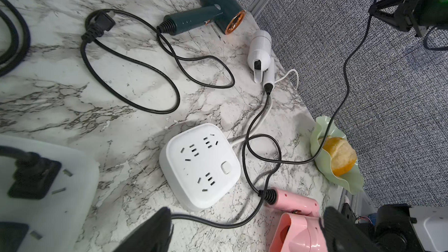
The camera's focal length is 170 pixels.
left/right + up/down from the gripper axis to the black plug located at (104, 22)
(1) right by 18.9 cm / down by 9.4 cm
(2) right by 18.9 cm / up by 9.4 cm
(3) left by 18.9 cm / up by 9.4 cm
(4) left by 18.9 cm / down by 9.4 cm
(3)

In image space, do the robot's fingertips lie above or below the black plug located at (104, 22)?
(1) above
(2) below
(2)

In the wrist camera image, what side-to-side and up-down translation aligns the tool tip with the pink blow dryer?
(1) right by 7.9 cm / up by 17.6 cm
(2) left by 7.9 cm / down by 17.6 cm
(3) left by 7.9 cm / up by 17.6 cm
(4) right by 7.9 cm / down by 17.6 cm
(4)

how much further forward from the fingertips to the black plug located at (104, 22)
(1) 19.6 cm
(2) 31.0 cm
(1)

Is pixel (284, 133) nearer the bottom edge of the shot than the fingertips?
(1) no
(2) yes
(1)

